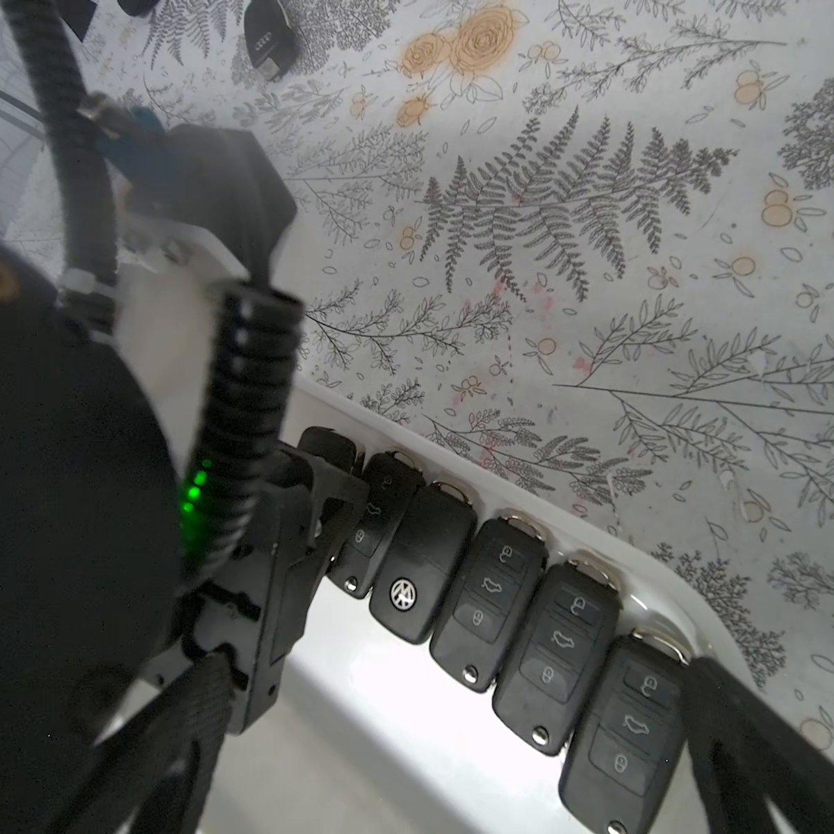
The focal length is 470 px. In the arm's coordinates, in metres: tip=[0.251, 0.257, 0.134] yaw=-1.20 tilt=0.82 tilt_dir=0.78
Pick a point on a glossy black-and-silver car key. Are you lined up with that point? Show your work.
Glossy black-and-silver car key: at (565, 635)
Spot straight below the gripper: (556, 623)
Gap right in the picture ≈ 0.004 m
Gap up in the picture ≈ -0.004 m
Picture right, in the arm's axes = (cos(yaw), sin(yaw)) = (cos(-1.20), sin(-1.20)) = (0.362, -0.932)
Picture up, in the arm's axes = (-sin(yaw), cos(yaw)) = (0.932, 0.362)
Move = gap right × picture right + gap up × picture up = 0.004 × (0.362, -0.932) + (-0.004) × (0.932, 0.362) = (-0.002, -0.005) m
Goal = tip + move = (0.251, 0.257) + (-0.002, -0.005) = (0.249, 0.252) m
Distance to move = √((-0.002)² + (-0.005)²) = 0.005 m
Lined up (within 0.02 m)? 0.005 < 0.02, so yes
